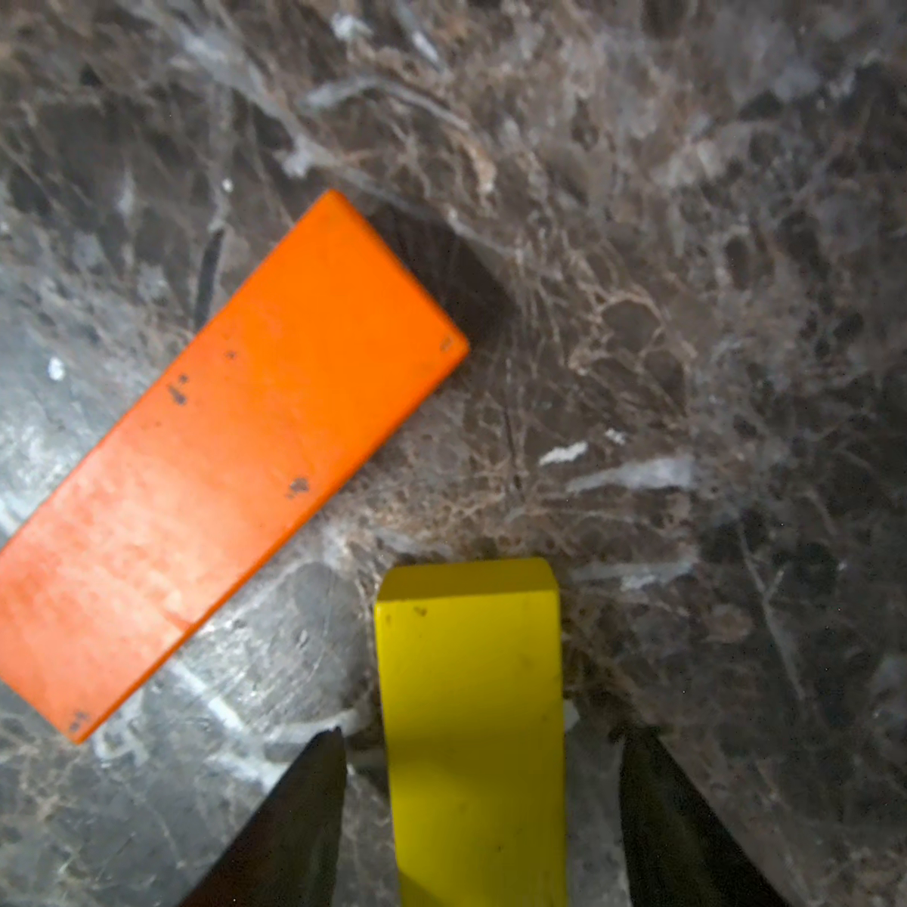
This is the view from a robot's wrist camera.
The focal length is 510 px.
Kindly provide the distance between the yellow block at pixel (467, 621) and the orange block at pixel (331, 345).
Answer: approximately 1.8 inches
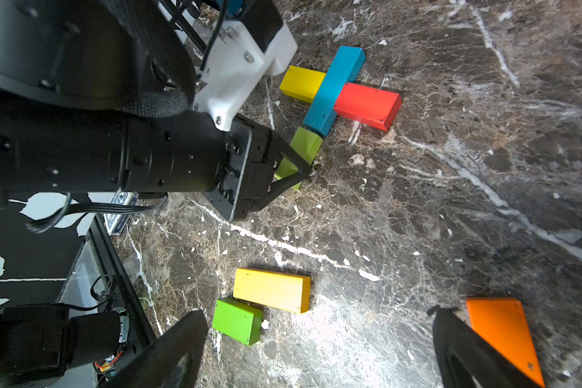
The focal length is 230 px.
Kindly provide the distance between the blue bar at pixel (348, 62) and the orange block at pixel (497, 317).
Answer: approximately 9.3 inches
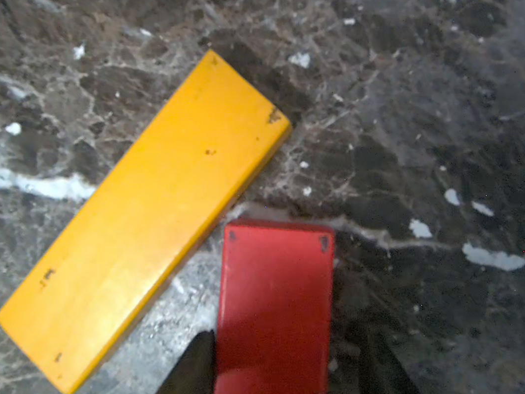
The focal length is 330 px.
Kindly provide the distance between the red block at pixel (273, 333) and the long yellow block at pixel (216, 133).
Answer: approximately 2.0 inches
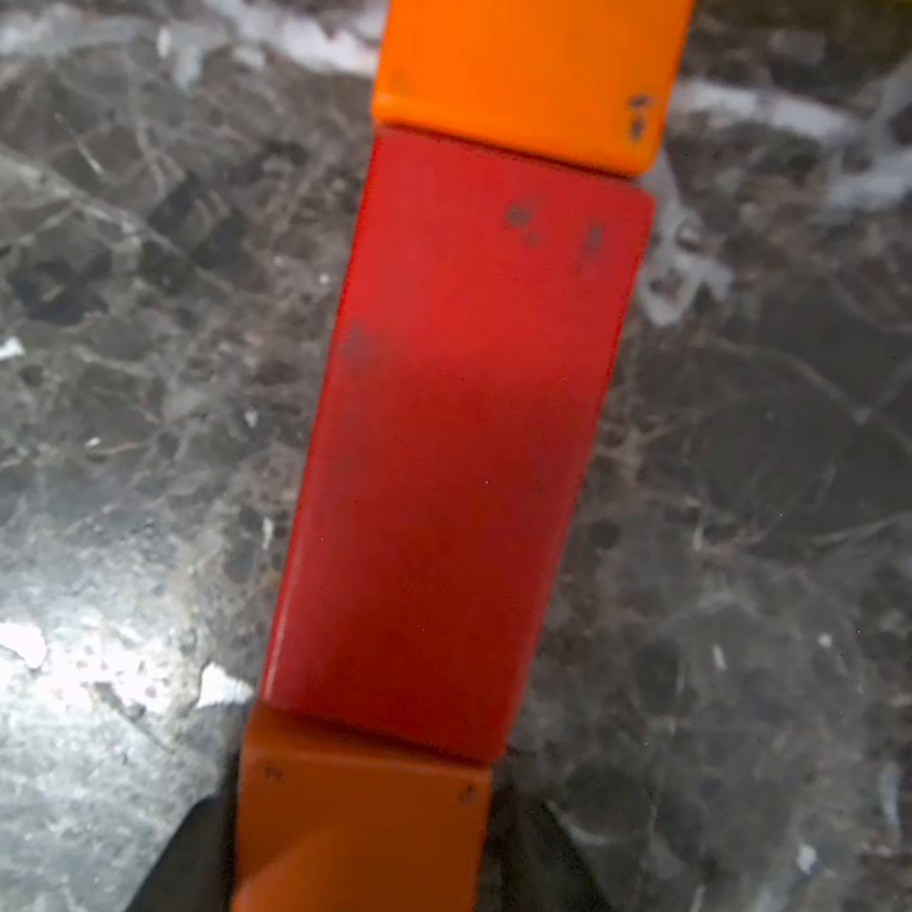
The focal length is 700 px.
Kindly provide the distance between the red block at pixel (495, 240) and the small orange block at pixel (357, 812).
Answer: approximately 2.4 inches
